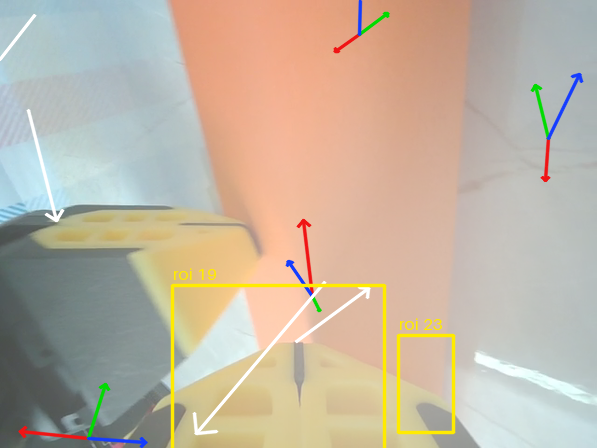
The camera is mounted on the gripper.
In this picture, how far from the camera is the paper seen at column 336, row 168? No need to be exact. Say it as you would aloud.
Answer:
Three inches
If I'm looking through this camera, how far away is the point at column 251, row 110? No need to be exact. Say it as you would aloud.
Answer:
Four inches
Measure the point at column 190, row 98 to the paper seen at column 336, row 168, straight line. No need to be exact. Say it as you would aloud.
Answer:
Two inches
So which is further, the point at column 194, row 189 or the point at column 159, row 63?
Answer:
The point at column 194, row 189
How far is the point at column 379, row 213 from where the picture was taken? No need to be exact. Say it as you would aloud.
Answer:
Three inches
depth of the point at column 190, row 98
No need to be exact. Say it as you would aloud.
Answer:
Five inches
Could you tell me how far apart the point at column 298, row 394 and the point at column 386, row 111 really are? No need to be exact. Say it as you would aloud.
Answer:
Two inches
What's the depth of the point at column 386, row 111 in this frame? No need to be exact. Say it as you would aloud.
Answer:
Three inches
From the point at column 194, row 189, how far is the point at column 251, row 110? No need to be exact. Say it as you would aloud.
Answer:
Two inches
